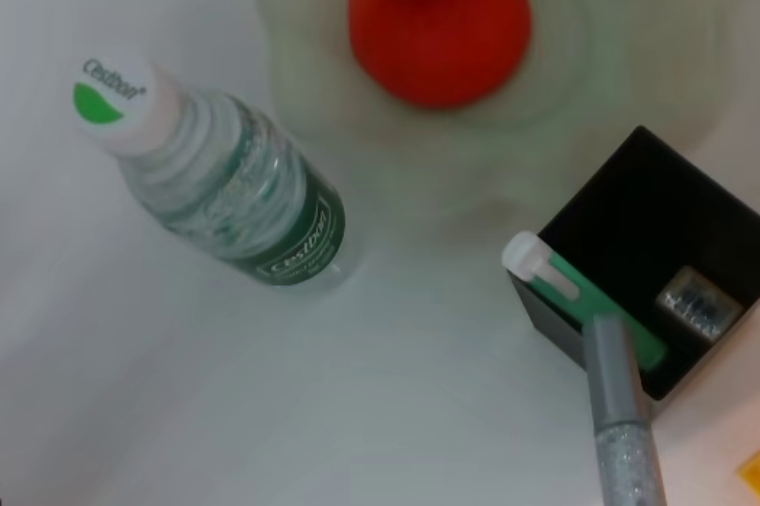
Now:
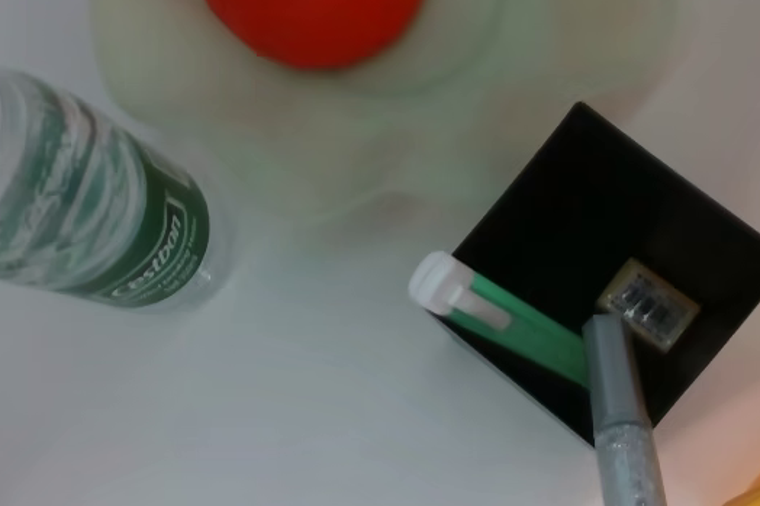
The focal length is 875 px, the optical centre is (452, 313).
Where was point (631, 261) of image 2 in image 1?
[686, 268]
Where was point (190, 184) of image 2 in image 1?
[333, 190]
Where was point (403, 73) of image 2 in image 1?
[505, 112]
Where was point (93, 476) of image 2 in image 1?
[236, 424]
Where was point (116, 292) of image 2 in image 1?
[274, 267]
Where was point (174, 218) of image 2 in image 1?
[322, 213]
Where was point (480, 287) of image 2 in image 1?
[556, 262]
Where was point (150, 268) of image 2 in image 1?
[301, 250]
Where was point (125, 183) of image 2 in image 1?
[293, 180]
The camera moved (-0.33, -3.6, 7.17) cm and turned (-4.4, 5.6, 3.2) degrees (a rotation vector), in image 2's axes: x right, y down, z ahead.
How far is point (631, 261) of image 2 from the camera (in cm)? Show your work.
Match in image 1: (686, 268)
Lens distortion: small
Without the rotation = (686, 268) rotated by (4.4, -5.6, -3.2) degrees = (593, 191)
Parallax in y = 191 - 261 = -70 px
Pixels from centre = 191 - 313 = -122 px
Depth = (focal length × move down - pixels from centre × move ahead) / parallax = (875 × (-3.6) - (-122) × 7.17) / (-70) = (-3150 - (-874.74)) / (-70) = -2275.26 / (-70) = 32.5 cm
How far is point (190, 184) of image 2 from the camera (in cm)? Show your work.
Match in image 1: (333, 190)
Lens distortion: small
Without the rotation = (333, 190) rotated by (4.4, -5.6, -3.2) degrees = (233, 127)
Parallax in y = 127 - 184 = -57 px
Pixels from centre = 127 - 313 = -186 px
Depth = (focal length × move down - pixels from centre × move ahead) / parallax = (875 × (-3.6) - (-186) × 7.17) / (-57) = (-3150 - (-1333.62)) / (-57) = -1816.38 / (-57) = 31.9 cm
